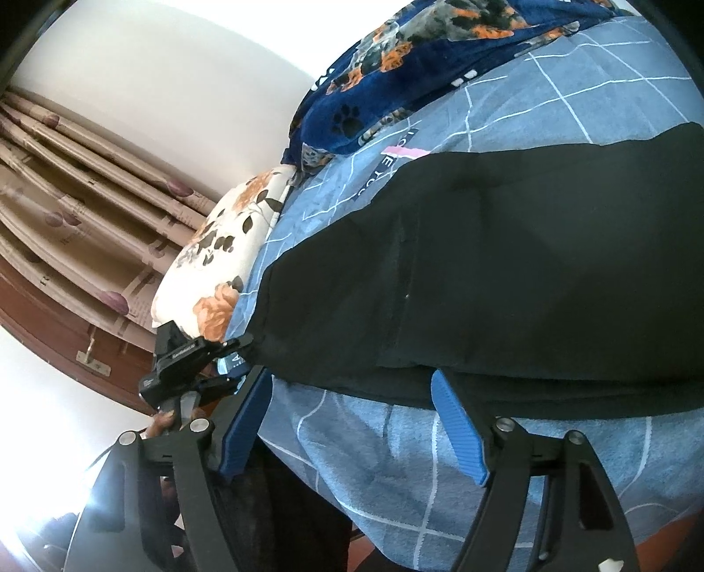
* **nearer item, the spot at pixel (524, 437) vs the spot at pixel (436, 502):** The spot at pixel (524, 437)
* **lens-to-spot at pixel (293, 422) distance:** 24.6 cm
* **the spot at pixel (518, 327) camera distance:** 12.4 cm
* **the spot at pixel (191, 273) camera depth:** 69.7 cm
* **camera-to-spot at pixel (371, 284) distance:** 23.4 cm
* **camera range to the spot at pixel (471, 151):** 22.8 cm
